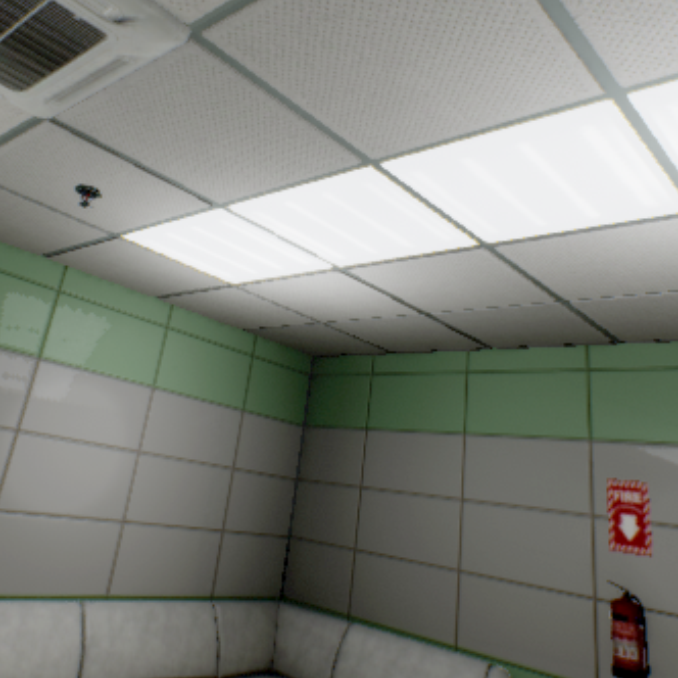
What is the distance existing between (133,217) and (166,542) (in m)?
2.88

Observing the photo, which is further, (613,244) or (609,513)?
(609,513)

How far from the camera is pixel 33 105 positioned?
2.43m

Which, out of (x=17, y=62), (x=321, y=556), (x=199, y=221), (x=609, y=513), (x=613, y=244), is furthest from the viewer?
(x=321, y=556)

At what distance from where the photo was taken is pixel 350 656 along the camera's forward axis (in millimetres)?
5506

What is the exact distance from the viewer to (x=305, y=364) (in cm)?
676

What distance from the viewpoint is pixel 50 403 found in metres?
4.69

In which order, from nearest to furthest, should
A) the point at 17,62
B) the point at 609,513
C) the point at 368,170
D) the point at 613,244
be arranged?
1. the point at 17,62
2. the point at 368,170
3. the point at 613,244
4. the point at 609,513

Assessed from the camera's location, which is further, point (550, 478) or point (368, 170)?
point (550, 478)

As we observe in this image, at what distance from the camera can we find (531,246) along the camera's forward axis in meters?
3.39

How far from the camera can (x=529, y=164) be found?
8.45ft

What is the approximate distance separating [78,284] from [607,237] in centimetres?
367

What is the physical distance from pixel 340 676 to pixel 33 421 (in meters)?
2.98

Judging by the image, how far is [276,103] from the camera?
2.33 metres

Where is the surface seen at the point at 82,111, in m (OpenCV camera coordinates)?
(-1.07, -0.95, 2.54)

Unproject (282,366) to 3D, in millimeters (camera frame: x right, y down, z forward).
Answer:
(-565, 223, 6512)

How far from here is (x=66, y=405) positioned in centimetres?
478

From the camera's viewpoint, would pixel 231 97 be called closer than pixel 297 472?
Yes

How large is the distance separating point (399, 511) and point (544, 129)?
13.5 ft

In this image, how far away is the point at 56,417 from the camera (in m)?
4.73

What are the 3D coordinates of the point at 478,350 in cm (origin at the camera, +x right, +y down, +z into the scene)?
(116, 5, 569)

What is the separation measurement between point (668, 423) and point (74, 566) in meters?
4.18

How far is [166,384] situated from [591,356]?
333 cm
